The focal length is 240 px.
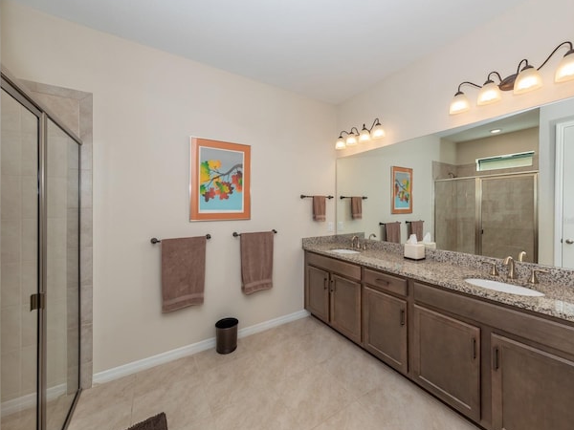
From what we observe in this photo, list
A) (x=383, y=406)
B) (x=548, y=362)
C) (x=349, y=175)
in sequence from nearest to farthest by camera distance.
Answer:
1. (x=548, y=362)
2. (x=383, y=406)
3. (x=349, y=175)

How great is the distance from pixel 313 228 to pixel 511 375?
6.74 ft

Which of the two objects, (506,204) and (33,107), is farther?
(506,204)

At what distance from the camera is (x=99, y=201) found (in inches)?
73.7

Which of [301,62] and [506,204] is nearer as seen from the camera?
[506,204]

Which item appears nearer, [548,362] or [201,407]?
[548,362]

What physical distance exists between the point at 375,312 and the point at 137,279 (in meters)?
2.03

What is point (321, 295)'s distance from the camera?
104 inches

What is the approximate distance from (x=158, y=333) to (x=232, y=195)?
4.62 ft

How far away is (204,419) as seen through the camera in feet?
4.97

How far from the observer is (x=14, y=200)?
1199mm

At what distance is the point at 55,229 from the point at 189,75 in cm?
165

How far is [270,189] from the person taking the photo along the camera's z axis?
2624 mm

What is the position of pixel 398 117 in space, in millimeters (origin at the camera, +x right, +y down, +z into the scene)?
(1117, -975, 2372)

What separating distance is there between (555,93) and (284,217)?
2.25 meters

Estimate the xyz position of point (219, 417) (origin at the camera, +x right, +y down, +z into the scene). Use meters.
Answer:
(-0.44, 1.32, 1.53)

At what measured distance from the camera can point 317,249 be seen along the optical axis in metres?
2.71

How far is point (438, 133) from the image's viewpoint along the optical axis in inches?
80.1

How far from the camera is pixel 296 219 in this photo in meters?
2.81

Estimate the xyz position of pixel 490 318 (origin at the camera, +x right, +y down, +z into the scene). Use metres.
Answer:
(1.13, 0.58, 1.28)

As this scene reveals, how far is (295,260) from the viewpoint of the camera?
2.84 metres

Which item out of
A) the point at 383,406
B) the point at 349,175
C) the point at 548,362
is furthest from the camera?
the point at 349,175

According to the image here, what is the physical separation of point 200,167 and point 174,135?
341 millimetres
